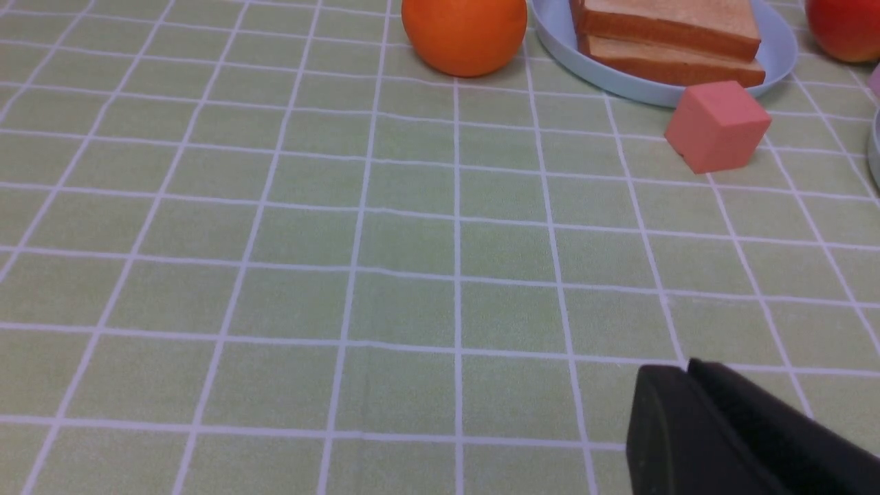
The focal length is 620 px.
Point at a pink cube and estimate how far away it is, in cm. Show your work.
Pixel: (718, 125)
Edges: (683, 93), (749, 161)
Apparent span = sqrt((749 - 683)**2 + (161 - 93)**2) = 95 px
Real span ~ 5.4 cm
Distance = focal length * real span / apparent span = 620 * 5.4 / 95 = 35.2 cm
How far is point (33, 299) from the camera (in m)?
0.25
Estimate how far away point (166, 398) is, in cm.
22.5
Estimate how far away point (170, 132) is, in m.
0.33
